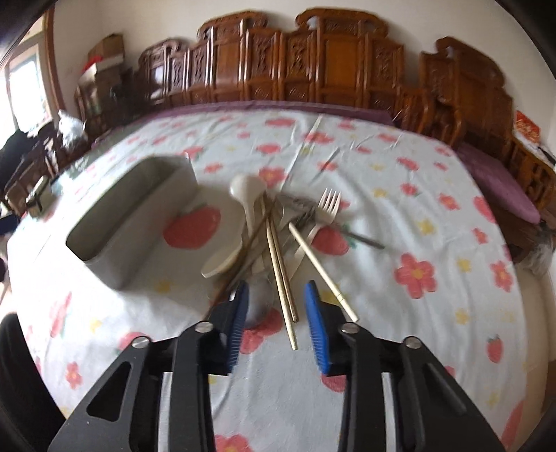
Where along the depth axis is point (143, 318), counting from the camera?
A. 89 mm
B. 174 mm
B
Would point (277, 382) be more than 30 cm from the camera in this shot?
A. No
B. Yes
A
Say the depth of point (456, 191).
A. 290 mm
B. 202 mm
A
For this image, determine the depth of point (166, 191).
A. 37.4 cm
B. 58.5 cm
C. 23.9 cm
C
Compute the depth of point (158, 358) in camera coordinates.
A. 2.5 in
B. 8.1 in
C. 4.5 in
A
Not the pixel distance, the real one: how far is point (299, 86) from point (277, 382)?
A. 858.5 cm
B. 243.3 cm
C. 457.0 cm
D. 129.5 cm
D
